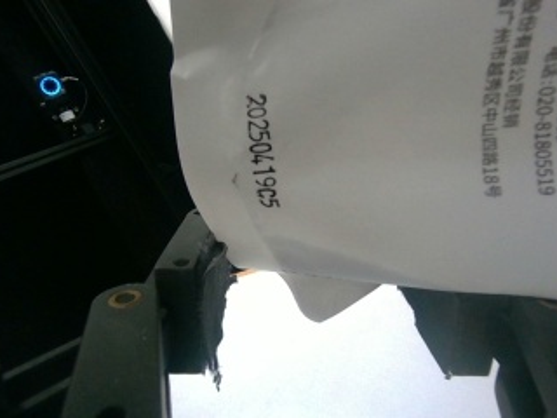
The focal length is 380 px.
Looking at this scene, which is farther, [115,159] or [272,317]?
[115,159]

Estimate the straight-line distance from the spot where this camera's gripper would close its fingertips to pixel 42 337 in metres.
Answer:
1.114

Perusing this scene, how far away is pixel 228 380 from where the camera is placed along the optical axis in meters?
0.326

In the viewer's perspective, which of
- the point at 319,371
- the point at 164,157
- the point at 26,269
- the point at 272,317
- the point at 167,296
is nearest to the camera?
the point at 167,296

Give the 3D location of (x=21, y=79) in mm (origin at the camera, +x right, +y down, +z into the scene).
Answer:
(-728, -368, 1067)

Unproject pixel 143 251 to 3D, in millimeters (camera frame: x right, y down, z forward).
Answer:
(-447, 142, 1257)

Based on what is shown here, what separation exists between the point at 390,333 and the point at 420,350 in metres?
0.031

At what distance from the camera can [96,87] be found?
3.813 feet

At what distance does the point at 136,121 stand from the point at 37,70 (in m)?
0.301

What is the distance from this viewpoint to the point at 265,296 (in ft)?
1.431

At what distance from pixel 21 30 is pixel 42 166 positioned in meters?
0.408

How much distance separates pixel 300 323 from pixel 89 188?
100.3 cm

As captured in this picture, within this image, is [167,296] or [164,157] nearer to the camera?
[167,296]

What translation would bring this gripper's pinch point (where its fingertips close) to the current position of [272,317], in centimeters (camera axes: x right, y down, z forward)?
(-1.5, 10.5, 27.4)

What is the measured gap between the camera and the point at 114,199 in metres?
1.203

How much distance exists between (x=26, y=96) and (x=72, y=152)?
19.3 cm

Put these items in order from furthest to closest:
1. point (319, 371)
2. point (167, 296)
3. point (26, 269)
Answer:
point (26, 269), point (319, 371), point (167, 296)

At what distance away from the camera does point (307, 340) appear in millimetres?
324

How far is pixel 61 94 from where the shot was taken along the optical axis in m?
1.138

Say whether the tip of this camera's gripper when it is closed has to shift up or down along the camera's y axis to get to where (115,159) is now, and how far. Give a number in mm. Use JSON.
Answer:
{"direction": "up", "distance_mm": 166}

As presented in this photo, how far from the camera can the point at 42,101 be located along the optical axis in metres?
1.095

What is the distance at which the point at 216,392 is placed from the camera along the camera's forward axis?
319mm

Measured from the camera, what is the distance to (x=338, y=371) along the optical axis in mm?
272

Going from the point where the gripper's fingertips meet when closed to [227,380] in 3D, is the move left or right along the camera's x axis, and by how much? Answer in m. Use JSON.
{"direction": "left", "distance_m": 0.053}

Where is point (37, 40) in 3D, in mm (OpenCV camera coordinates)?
(-712, -496, 1110)

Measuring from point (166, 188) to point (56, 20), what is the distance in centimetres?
58.5

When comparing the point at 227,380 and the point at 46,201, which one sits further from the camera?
the point at 46,201
